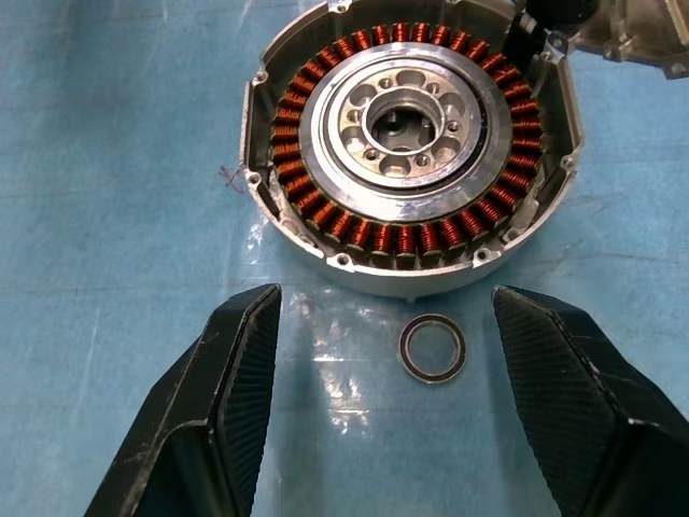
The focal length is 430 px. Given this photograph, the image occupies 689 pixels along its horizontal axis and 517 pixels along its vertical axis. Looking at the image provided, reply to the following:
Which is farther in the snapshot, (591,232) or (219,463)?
(591,232)

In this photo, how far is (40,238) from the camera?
155 millimetres

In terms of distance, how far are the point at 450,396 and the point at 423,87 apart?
0.092 meters

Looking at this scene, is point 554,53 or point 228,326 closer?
point 228,326

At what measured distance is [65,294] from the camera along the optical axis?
0.147 m

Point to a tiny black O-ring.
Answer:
[433,348]

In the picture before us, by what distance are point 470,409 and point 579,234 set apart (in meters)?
0.068

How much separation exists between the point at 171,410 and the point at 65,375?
10.3 centimetres

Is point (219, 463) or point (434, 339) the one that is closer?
point (219, 463)

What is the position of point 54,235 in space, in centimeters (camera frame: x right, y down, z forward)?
(-10.6, -1.0, 15.5)

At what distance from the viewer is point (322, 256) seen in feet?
0.365

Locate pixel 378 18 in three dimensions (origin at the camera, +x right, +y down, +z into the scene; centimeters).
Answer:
(1.2, -7.9, 13.6)

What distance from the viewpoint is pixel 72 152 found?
166 millimetres

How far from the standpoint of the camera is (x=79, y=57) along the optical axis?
0.181m

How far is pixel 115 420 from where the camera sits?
132 mm

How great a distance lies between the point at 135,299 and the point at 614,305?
0.157 m

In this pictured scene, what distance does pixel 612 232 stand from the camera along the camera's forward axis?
0.139 metres

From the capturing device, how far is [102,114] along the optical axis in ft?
0.559
